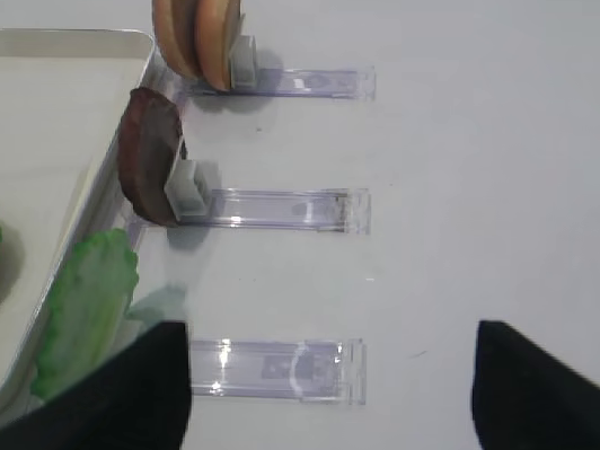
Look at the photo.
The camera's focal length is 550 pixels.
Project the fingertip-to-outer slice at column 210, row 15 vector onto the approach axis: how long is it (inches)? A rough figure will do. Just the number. 12
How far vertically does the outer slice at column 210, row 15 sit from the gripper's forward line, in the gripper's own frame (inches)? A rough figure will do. up 3
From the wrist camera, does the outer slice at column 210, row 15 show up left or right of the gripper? left
